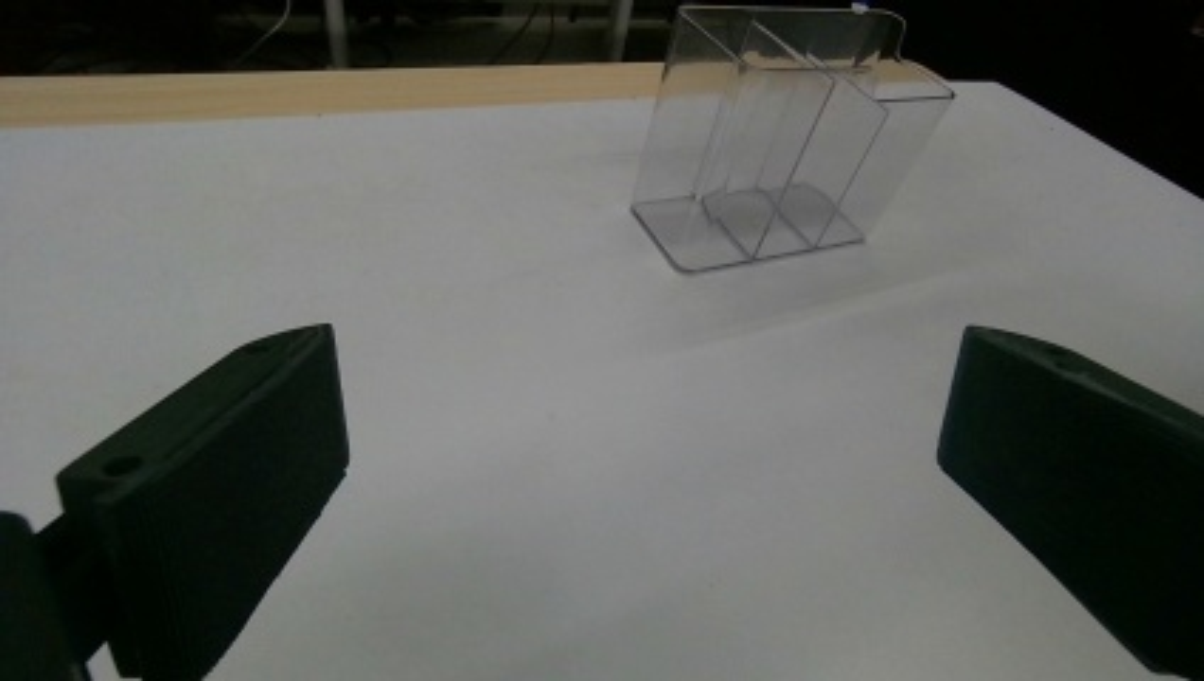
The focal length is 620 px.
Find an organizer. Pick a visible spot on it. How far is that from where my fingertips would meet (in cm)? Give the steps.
Where the fingertips would meet: pixel (657, 351), depth ≈ 11.2 cm
Organizer: pixel (796, 117), depth ≈ 25.5 cm
Ahead = object depth - fingertip depth = 25.5 - 11.2 = 14.3 cm
Right of the fingertips ≈ 7.1 cm
Down from the fingertips ≈ -9.5 cm
Straight-line distance = sqrt(ahead^2 + right^2 + down^2) = sqrt(14.3^2 + 7.1^2 + (-9.5)^2) = 18.6 cm
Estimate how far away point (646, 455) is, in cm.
22.3
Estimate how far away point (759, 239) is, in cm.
30.4
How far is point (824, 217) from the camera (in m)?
0.312
